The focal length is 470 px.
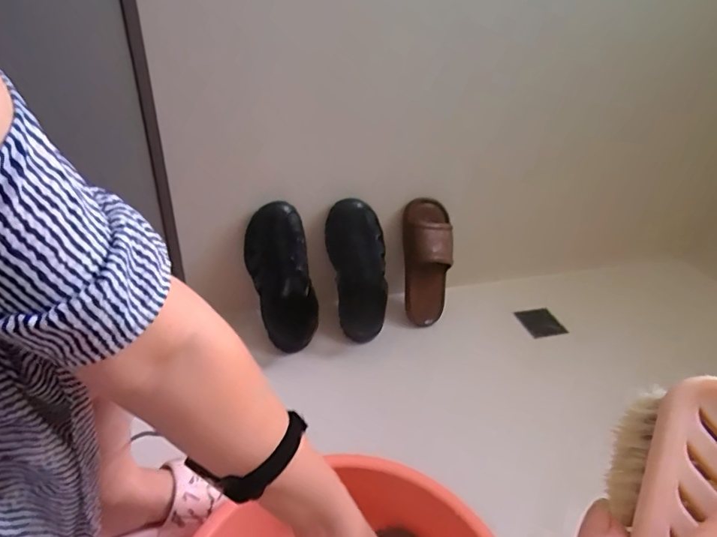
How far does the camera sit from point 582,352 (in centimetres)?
101.2

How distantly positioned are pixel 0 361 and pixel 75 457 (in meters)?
0.094

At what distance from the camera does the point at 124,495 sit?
1.910 ft

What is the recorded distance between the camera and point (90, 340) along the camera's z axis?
0.891ft

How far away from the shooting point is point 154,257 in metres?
0.301

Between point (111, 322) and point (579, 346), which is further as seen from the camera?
point (579, 346)

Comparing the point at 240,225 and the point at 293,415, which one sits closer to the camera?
the point at 293,415

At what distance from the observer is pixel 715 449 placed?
143 mm

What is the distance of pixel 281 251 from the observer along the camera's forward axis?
2.984 ft

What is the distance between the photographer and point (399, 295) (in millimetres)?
1145

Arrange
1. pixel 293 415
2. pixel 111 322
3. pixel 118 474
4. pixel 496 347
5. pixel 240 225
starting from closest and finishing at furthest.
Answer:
pixel 111 322, pixel 293 415, pixel 118 474, pixel 240 225, pixel 496 347

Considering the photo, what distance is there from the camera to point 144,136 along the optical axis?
713 millimetres

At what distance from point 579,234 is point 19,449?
1.130m

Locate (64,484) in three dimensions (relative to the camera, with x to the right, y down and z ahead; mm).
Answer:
(-222, 164, 355)

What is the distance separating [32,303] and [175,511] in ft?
1.557

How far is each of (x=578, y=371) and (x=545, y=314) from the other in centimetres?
17.0

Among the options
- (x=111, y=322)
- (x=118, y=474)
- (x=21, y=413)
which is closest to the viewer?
(x=111, y=322)

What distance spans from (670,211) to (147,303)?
3.546 feet

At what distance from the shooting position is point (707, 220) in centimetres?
99.6

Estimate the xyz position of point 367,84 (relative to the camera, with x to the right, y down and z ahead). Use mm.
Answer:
(9, -189, 482)

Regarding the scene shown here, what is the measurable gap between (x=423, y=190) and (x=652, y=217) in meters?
0.497

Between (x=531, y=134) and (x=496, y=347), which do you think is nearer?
(x=531, y=134)

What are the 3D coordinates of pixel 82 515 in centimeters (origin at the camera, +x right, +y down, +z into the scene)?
(-21.9, 19.6, 37.2)
